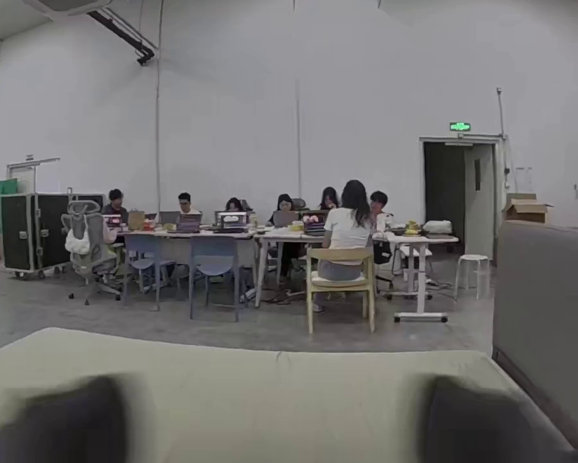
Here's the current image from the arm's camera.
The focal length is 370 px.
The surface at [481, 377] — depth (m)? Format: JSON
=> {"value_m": 1.06}
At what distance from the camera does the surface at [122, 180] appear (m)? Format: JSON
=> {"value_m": 6.42}
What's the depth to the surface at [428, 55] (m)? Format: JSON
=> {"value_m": 5.71}
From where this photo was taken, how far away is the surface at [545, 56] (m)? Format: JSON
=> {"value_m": 5.44}
